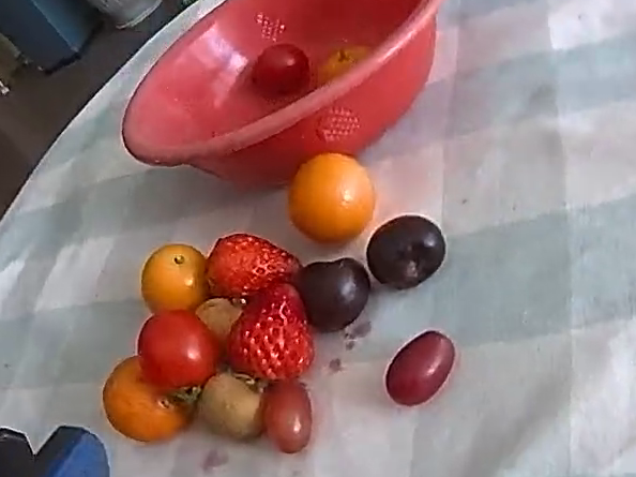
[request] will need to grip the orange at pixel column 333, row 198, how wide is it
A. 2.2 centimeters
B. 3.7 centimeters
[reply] B.
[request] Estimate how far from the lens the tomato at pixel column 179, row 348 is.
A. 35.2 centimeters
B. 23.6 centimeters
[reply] B.
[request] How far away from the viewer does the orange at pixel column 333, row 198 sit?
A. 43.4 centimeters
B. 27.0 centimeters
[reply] B.
